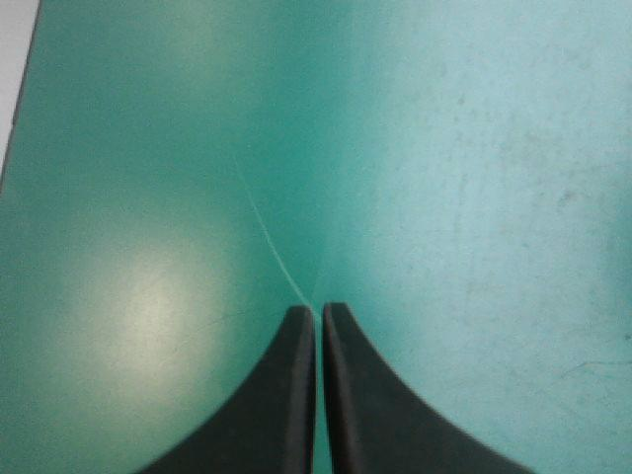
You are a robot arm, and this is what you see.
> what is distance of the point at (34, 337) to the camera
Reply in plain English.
Roughly 26.9 cm from the viewpoint.
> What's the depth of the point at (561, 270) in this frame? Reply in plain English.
That's 26.3 cm.
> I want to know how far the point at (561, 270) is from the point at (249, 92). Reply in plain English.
It comes to 19.7 cm.
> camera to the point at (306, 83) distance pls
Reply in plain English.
Depth: 28.0 cm.
